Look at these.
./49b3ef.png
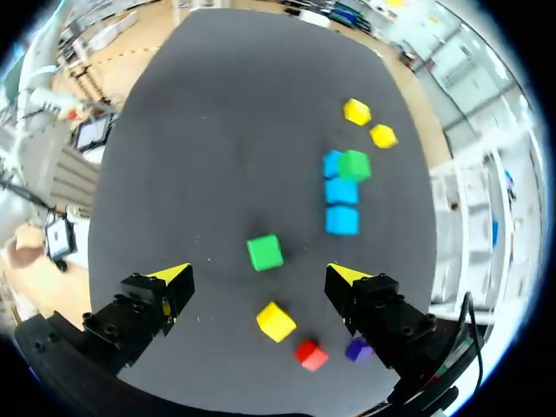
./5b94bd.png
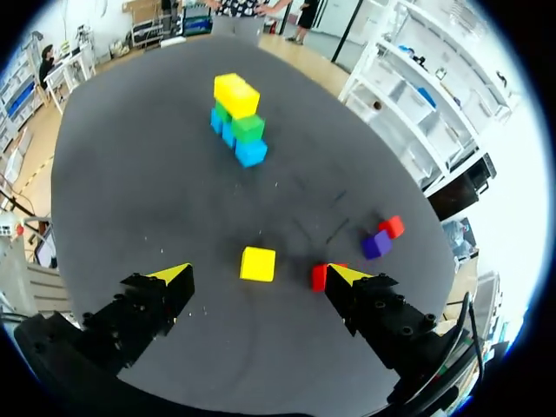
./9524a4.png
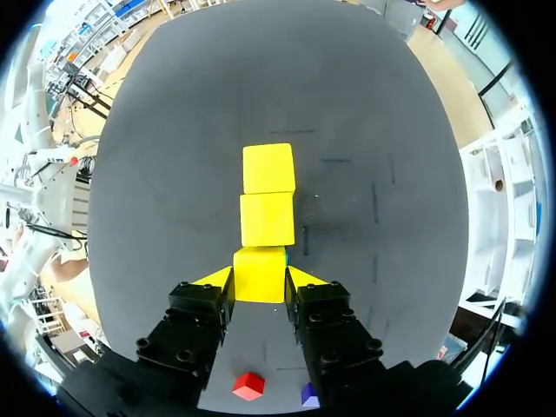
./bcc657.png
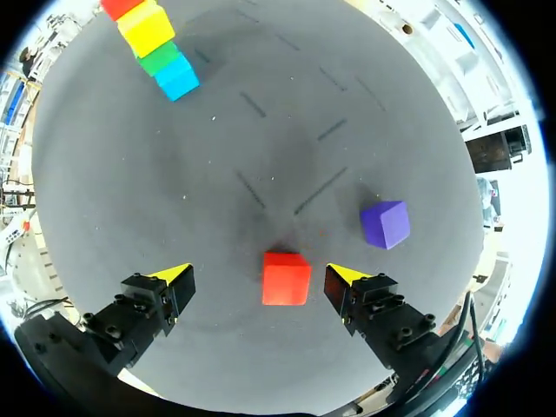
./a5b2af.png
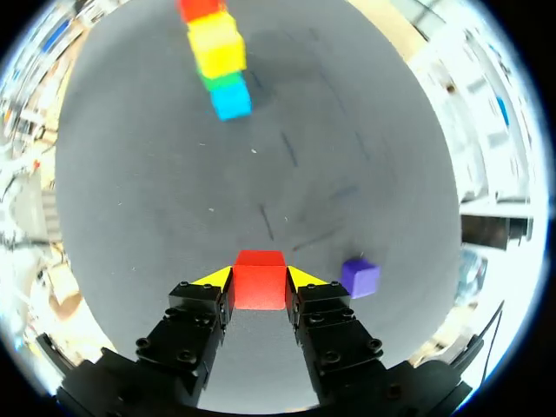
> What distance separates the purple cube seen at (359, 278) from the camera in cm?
Around 14.8 centimetres.
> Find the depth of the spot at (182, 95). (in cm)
Around 16.8 centimetres.
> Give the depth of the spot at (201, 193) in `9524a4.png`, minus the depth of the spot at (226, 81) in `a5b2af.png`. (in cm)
7.4 centimetres.
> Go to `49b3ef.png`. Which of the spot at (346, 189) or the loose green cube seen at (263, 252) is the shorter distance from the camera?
The loose green cube seen at (263, 252).
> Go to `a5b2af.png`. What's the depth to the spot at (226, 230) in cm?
Around 17.2 centimetres.
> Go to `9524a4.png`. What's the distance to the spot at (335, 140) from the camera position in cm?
Around 19.4 centimetres.
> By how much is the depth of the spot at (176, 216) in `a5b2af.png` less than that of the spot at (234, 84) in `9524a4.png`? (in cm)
4.8 centimetres.
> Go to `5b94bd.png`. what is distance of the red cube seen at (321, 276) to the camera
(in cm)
Around 18.1 centimetres.
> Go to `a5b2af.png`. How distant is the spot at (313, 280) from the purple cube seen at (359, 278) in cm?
Around 9.6 centimetres.
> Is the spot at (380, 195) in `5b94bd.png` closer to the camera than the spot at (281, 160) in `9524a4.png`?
Nope.
